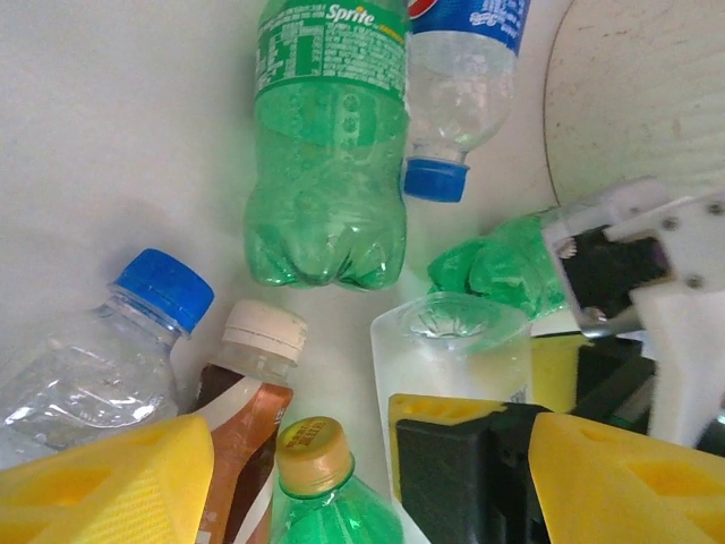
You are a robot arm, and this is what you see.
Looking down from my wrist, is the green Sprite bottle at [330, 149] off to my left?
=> yes
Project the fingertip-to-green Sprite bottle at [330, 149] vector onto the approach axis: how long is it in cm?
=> approximately 8.6 cm
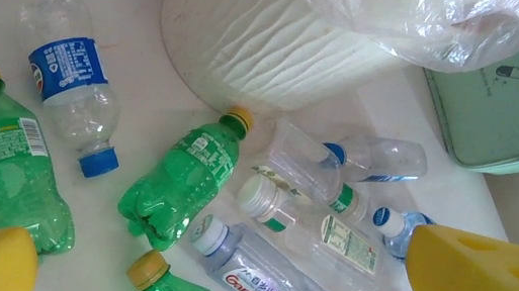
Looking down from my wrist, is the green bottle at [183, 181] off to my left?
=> yes
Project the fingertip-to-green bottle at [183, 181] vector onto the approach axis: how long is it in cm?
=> approximately 19.9 cm
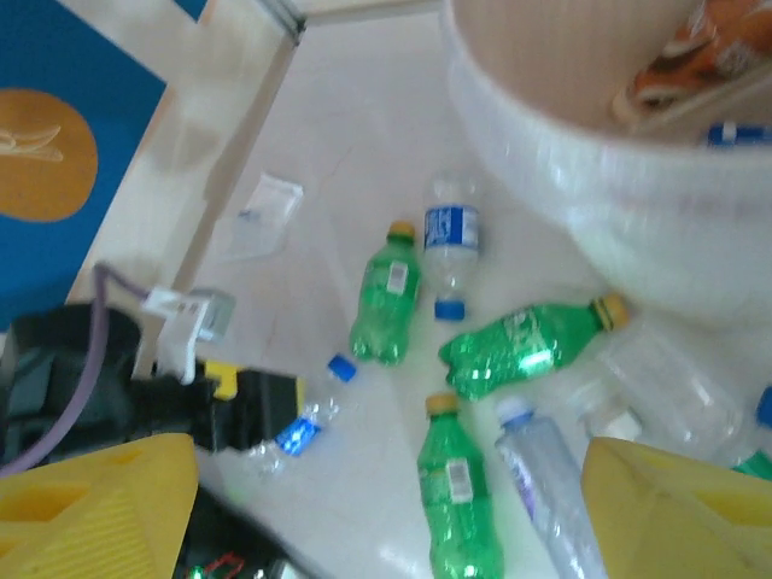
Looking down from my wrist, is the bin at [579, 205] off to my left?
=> no
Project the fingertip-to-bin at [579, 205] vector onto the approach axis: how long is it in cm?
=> approximately 12.8 cm
